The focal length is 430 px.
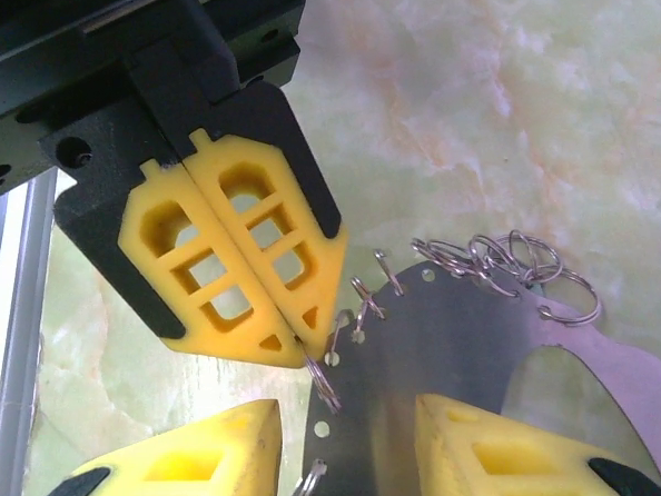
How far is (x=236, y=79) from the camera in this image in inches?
3.58

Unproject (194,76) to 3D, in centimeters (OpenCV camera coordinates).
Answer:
(-2.7, -3.4, 8.6)

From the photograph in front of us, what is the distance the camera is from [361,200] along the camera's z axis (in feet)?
0.543

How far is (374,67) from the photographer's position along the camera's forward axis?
188mm

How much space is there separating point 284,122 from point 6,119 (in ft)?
0.169

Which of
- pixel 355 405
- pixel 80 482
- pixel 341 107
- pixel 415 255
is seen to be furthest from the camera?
pixel 341 107

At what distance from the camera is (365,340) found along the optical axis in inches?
5.42

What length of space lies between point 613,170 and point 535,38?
0.224 feet

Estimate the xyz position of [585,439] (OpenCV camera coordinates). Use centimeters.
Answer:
(7.7, 5.8, 12.7)

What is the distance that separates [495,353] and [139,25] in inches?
5.03

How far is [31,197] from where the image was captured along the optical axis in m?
0.190

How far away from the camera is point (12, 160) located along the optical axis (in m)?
0.093

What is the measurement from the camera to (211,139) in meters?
0.091

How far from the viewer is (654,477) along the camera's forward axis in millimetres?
121

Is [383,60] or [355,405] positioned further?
[383,60]

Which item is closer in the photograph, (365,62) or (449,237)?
(449,237)

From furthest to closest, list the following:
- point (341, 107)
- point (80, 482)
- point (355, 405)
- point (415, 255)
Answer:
point (341, 107) > point (415, 255) > point (355, 405) > point (80, 482)

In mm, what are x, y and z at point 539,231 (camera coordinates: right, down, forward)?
(74, -6, 152)

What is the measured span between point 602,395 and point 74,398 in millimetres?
176

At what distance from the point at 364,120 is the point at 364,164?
0.021 meters

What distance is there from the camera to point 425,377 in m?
0.133

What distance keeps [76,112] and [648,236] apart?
17.2 centimetres

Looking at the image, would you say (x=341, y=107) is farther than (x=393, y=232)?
Yes
